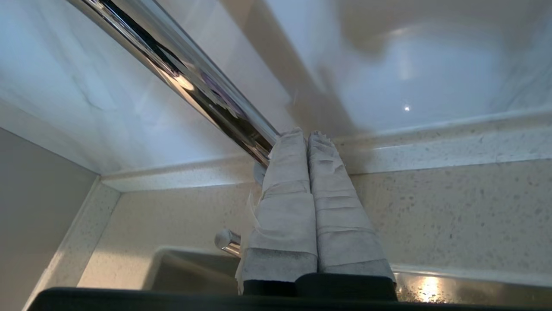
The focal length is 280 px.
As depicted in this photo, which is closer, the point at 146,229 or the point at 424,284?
the point at 424,284

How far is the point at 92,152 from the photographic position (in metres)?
0.409

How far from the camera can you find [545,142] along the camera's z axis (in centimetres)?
20.1

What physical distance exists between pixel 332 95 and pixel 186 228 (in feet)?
0.899

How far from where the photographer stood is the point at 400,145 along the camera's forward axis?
0.776ft

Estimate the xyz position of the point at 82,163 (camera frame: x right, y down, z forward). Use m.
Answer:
(-0.325, 0.014, 0.462)

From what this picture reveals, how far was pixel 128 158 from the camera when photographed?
401 millimetres

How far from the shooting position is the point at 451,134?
217 mm

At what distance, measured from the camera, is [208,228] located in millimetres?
357

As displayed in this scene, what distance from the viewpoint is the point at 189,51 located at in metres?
0.127

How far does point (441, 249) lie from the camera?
0.700ft

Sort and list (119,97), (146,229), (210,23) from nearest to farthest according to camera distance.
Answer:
(210,23) < (119,97) < (146,229)

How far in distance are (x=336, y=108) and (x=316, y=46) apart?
2.39 inches

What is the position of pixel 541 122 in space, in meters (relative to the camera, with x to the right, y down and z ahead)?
(0.189, -0.023, 0.195)

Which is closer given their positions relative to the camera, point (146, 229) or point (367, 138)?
point (367, 138)

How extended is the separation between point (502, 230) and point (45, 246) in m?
0.581

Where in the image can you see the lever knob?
[227,241]
